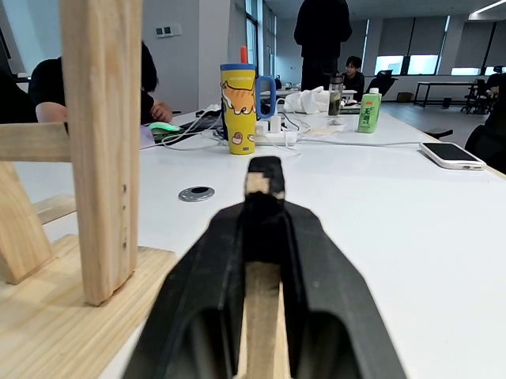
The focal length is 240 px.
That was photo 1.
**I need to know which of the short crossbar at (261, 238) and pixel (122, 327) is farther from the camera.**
pixel (122, 327)

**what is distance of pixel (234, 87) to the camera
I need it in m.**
0.563

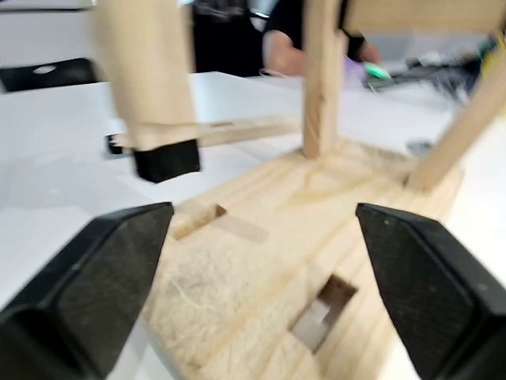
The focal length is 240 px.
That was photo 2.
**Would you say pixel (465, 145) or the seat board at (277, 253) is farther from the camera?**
pixel (465, 145)

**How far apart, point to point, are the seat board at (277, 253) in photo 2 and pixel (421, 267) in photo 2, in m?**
0.077

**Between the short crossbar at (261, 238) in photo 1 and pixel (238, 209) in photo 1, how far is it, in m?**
0.014

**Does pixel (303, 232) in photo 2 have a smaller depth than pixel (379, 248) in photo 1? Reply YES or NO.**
YES

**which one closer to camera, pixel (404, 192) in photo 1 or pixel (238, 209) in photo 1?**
pixel (238, 209) in photo 1

